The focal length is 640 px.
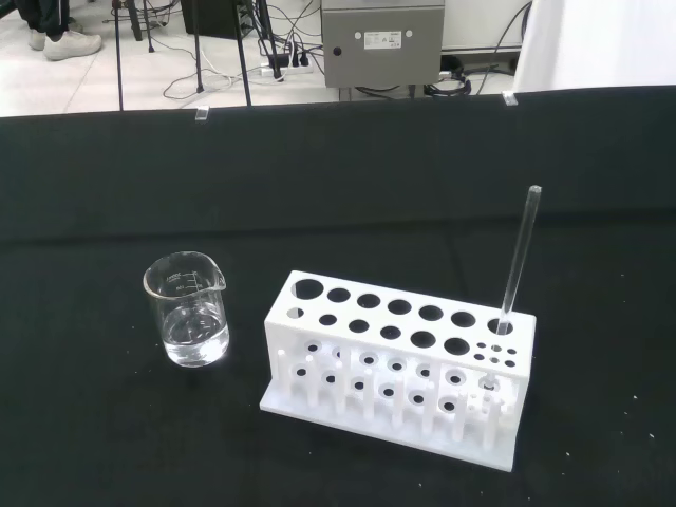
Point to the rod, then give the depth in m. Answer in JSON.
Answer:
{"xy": [518, 262], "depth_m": 0.484}

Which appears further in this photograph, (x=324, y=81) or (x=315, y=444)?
(x=324, y=81)

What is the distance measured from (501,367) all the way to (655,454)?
16.7 cm

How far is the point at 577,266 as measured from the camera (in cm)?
74.3

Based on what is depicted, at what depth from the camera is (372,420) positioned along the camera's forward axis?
0.583 metres

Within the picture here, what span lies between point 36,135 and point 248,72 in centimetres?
195.0

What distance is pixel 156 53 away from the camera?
9.942ft

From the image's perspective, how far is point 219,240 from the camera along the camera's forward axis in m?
0.797

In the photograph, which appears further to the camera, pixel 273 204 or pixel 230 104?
pixel 230 104

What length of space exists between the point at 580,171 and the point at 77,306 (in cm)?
66.4

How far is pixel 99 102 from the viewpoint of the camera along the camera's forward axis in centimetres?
268.0

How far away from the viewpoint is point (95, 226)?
826 millimetres

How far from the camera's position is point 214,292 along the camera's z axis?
23.74 inches

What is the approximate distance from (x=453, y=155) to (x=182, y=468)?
1.898ft

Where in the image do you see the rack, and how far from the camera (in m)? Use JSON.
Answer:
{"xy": [397, 364], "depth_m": 0.564}

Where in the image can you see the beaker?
[188,311]

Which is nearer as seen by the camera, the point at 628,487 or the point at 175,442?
the point at 628,487

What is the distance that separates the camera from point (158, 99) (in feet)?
8.772

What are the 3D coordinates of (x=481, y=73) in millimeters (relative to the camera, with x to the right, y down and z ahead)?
(596, -775, 2767)

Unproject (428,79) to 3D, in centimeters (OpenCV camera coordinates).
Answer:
(33.5, -67.4, 249.1)
